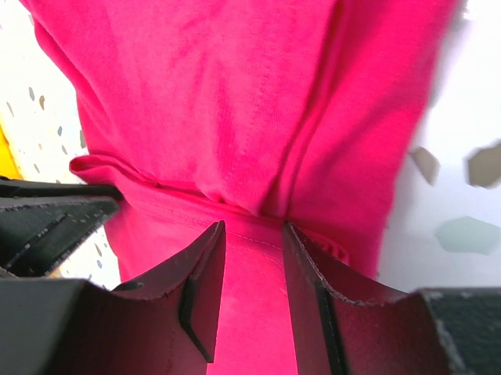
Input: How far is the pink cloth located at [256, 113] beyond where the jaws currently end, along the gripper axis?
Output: 0.9 in
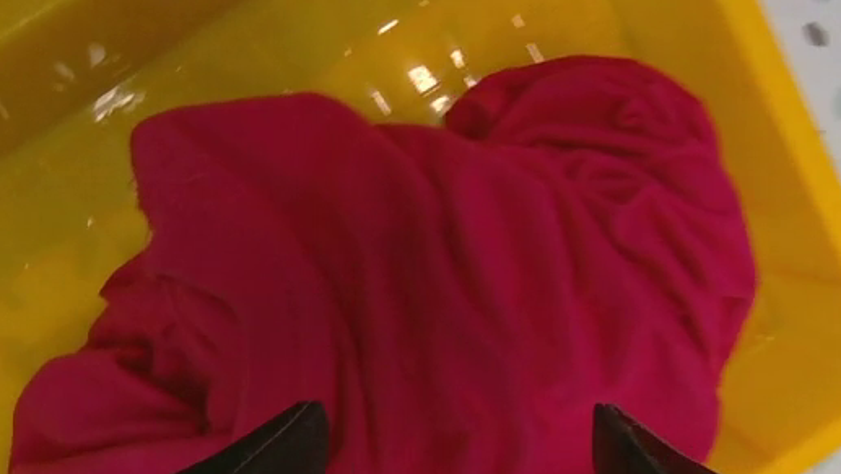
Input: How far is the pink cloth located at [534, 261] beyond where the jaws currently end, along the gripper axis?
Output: 2.0 in
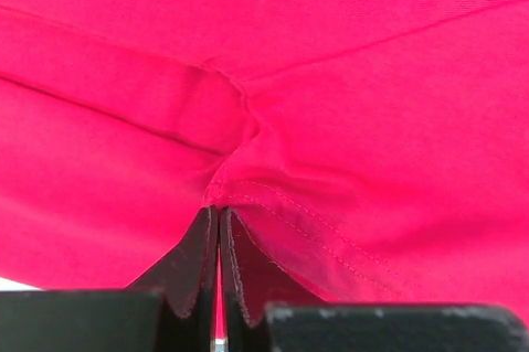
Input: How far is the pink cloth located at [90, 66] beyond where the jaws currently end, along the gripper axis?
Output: 2.2 in
